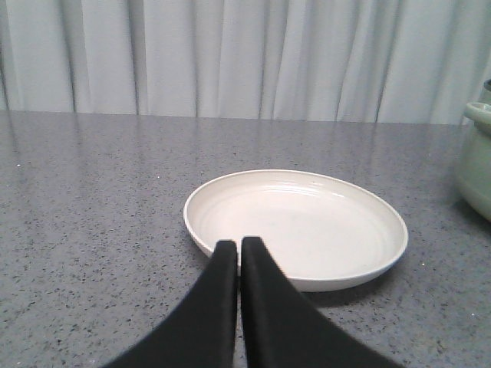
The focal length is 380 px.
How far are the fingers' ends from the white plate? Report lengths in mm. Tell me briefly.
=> 256 mm, roughly.
